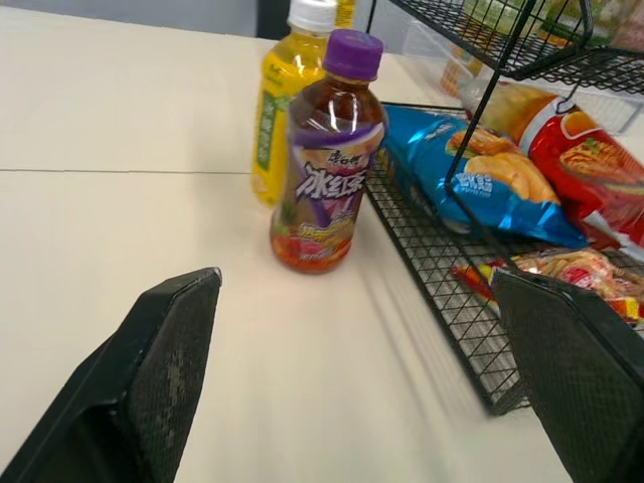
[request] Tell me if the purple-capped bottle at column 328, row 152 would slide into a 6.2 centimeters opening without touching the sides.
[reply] Yes.
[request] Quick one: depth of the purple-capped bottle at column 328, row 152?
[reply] 21.8 centimeters.
